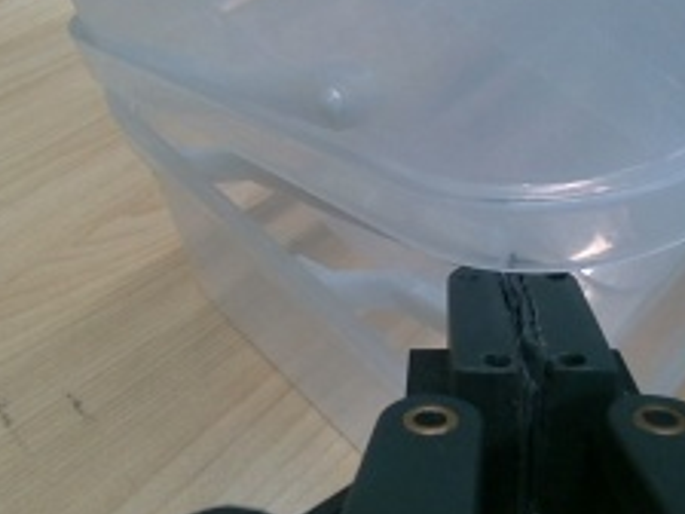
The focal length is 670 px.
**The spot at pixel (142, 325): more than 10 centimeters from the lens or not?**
yes

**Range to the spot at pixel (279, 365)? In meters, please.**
0.258 meters

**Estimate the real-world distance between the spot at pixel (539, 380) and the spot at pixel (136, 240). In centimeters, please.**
24.8 centimeters

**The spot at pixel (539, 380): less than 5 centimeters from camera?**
no

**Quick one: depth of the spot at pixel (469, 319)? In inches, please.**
3.6 inches

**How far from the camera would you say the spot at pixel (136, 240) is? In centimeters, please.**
30.0 centimeters

